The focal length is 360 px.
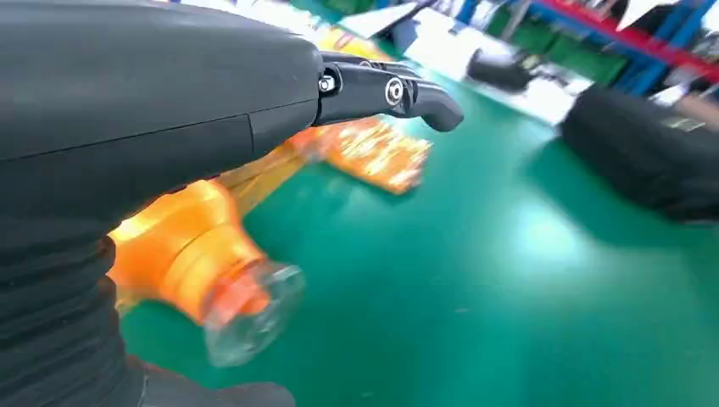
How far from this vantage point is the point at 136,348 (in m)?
0.20

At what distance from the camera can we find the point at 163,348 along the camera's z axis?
203 millimetres

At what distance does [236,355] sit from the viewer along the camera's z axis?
203mm

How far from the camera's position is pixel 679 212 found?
1.723ft

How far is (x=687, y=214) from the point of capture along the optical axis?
20.86 inches

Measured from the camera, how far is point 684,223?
52.9 cm

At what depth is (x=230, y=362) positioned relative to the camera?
0.665ft
